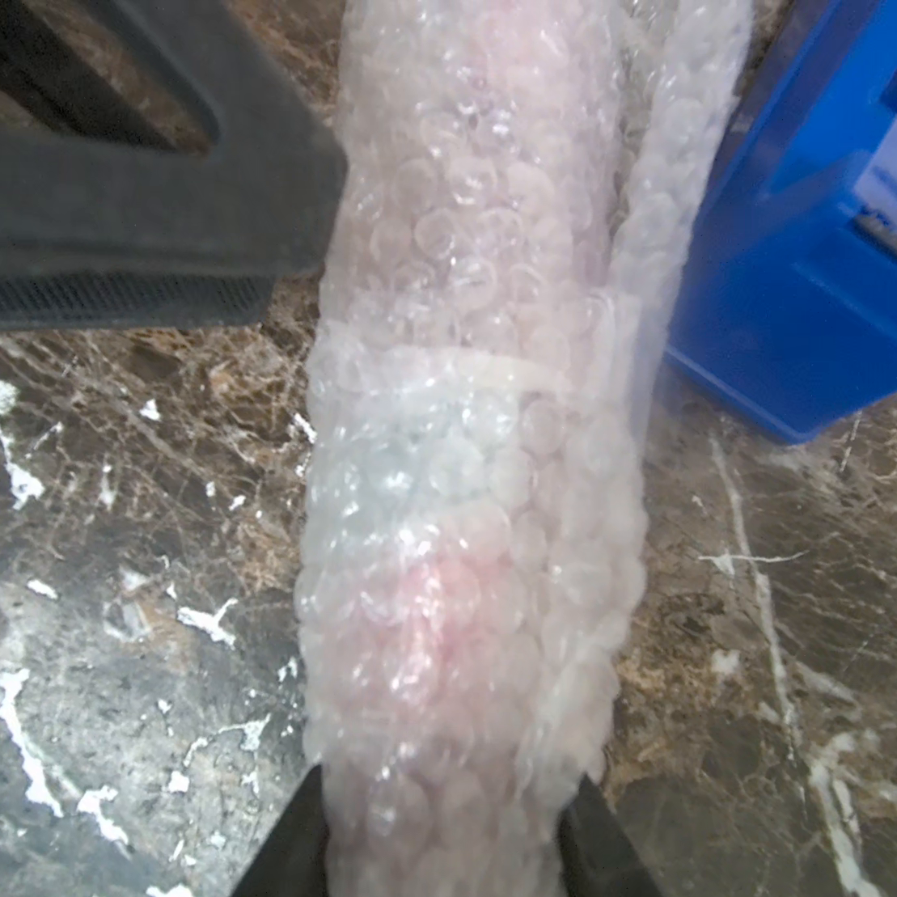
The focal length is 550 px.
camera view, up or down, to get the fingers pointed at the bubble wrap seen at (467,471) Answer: up
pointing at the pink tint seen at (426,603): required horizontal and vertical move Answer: 0.003 metres left, 0.037 metres up
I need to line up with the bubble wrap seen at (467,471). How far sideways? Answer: 0.003 metres right
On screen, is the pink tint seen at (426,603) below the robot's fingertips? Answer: no
